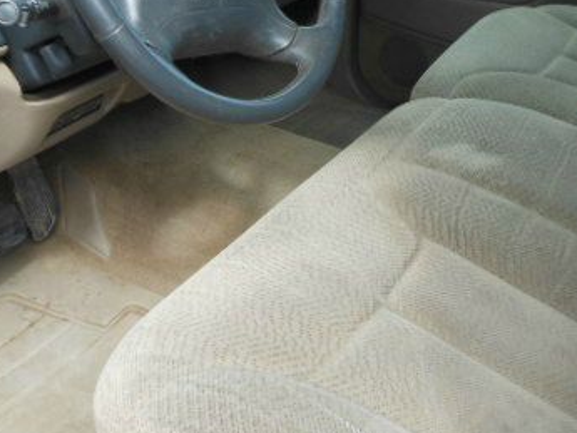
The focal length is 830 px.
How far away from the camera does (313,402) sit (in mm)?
770

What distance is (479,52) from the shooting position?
5.00 feet

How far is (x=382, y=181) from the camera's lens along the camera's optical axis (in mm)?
1114

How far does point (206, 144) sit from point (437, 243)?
99cm

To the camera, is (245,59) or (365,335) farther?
(245,59)

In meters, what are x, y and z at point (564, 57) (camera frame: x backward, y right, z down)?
(-1.55, 0.53, -0.30)

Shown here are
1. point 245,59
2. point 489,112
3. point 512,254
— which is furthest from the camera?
point 245,59

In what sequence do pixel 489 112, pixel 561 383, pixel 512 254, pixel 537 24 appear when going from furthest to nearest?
pixel 537 24
pixel 489 112
pixel 512 254
pixel 561 383

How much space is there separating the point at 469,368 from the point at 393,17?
5.50 ft

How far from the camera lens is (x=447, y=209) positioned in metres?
1.07

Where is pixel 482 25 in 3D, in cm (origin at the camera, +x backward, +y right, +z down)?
(-166, 40, -39)

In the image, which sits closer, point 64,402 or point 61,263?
point 64,402

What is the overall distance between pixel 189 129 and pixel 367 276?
1.10 m

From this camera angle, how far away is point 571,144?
1.26 metres

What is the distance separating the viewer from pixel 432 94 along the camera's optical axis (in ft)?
4.70

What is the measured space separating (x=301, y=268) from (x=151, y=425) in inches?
10.3

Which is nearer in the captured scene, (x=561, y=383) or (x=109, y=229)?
(x=561, y=383)

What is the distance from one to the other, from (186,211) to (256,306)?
0.93 m

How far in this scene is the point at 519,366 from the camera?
0.88 m

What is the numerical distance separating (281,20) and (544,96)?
0.49m

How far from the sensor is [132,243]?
68.9 inches

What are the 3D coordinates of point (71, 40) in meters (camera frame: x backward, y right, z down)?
(-1.19, -0.31, -0.25)

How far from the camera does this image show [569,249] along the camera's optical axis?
41.5 inches
